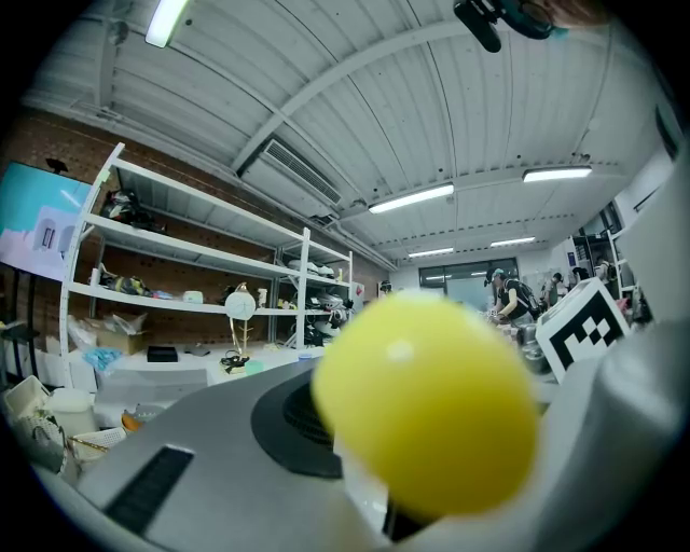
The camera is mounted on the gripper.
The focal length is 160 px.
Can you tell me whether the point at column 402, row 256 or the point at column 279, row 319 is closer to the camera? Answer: point at column 279, row 319
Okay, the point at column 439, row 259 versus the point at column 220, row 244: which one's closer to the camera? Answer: point at column 220, row 244
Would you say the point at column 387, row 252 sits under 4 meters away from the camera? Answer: no
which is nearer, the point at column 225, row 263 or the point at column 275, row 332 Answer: point at column 225, row 263
